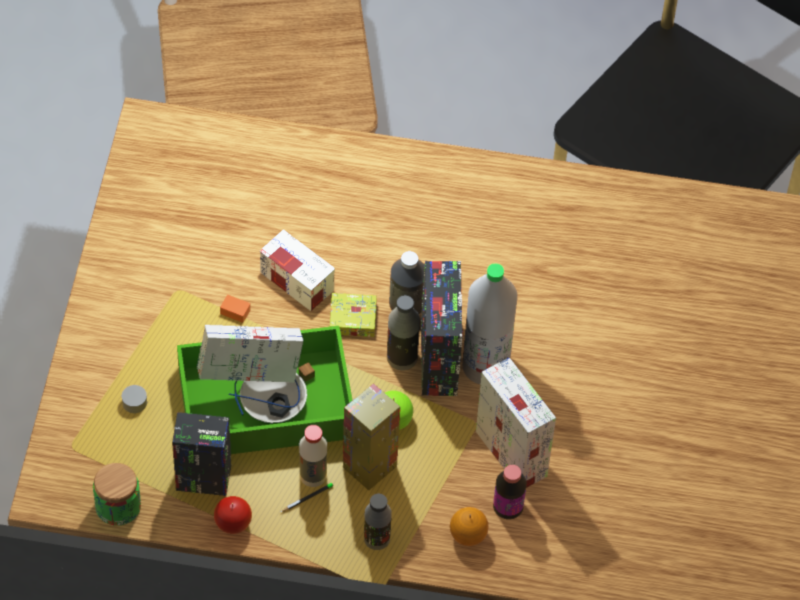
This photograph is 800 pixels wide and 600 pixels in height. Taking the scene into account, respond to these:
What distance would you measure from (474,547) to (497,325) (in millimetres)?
398

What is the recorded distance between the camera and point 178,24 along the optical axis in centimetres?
576.0

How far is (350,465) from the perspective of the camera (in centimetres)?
481.5

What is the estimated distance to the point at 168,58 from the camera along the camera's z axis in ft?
18.723

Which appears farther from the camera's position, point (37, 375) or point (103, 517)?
point (37, 375)

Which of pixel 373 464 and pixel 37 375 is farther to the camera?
pixel 37 375

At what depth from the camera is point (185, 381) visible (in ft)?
15.924

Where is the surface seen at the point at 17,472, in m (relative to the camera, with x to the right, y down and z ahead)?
(-0.808, 0.364, 5.659)

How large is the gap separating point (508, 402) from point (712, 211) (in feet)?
2.420

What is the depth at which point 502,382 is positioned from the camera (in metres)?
4.720

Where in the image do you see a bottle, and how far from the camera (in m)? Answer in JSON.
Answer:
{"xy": [377, 523], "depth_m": 4.678}

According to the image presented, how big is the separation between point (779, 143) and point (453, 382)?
1115mm

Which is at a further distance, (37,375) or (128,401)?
(37,375)

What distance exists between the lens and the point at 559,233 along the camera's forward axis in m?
5.155

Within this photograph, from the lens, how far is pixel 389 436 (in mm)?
4732

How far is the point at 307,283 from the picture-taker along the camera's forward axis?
16.353ft

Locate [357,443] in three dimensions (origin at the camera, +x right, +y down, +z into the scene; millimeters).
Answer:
(-75, 253, 4730)

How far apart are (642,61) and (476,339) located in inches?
44.67
